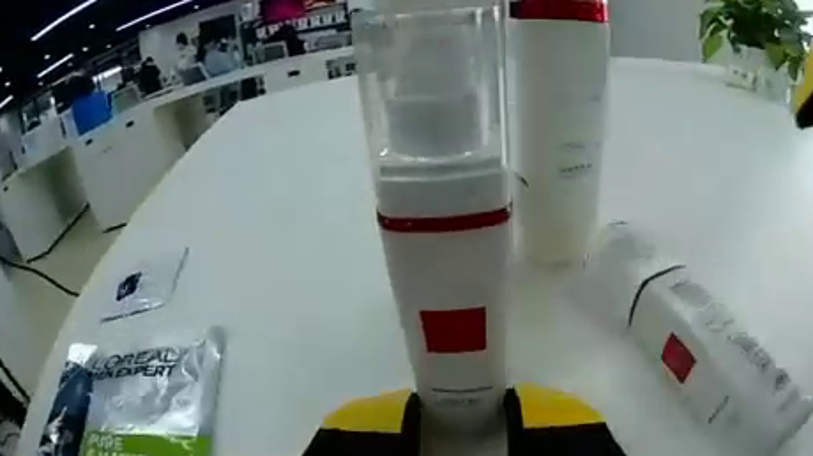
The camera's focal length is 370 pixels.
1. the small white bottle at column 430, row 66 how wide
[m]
0.026
